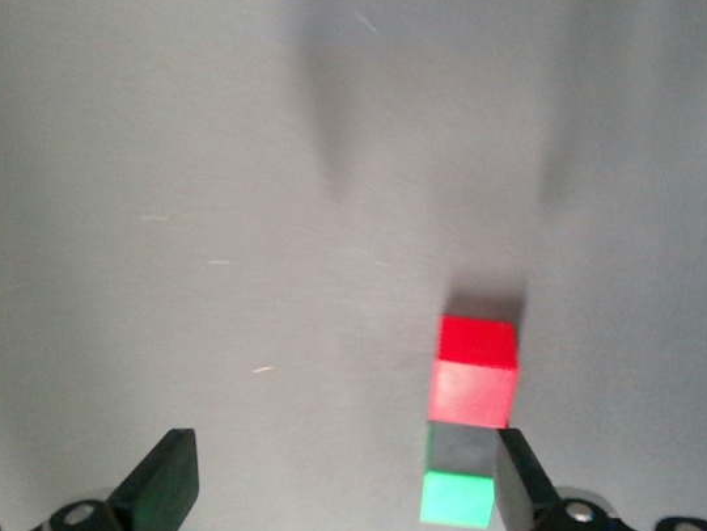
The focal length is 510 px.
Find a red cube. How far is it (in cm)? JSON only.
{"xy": [477, 367], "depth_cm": 20.9}
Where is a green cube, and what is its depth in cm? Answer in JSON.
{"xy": [457, 498], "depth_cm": 26.3}
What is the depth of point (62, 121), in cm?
22.6
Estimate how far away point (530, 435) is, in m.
0.267
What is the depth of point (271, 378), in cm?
27.3
